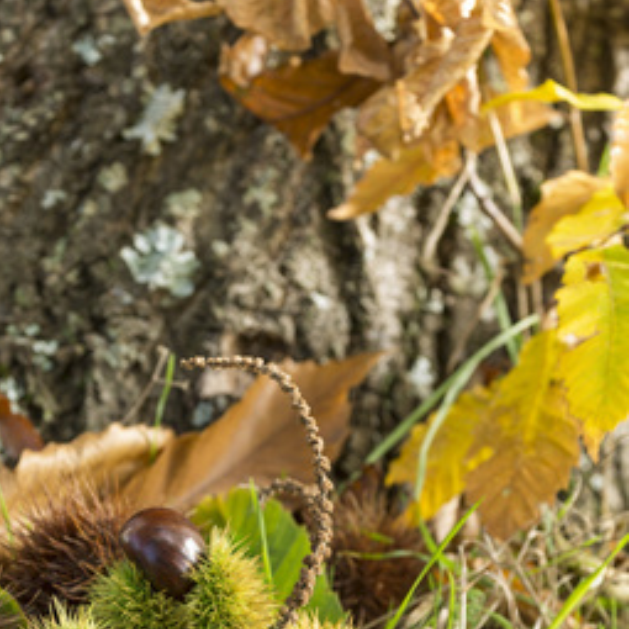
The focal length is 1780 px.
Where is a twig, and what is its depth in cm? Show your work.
Location: (294, 487)
Opposite edges: (260, 358), (312, 593)
Span in pixels = √((312 − 260)² + (593 − 358)²) = 241 px
Real span ≈ 5.7 cm
Distance = focal length × real span ÷ span in pixels = 1780 × 5.7 ÷ 241 = 42.1 cm
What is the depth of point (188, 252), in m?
0.621
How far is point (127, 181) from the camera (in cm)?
61.8
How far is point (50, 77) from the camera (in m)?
0.614
